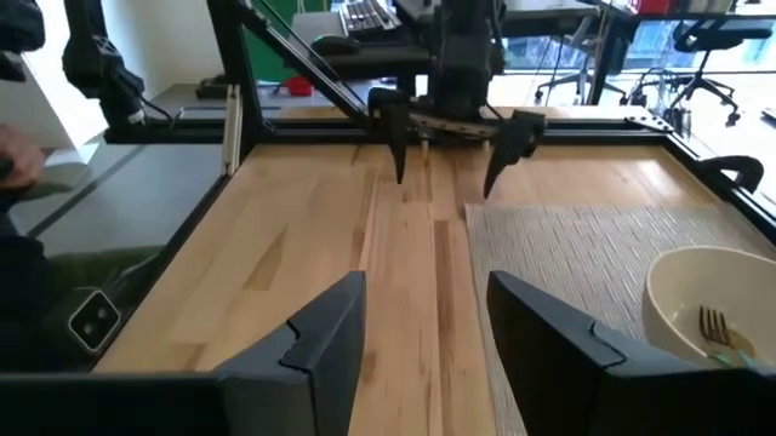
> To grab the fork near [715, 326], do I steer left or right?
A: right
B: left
A
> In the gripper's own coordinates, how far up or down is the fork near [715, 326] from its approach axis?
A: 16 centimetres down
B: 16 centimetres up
A
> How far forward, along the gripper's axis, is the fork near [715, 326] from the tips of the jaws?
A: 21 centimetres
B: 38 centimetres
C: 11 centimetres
A
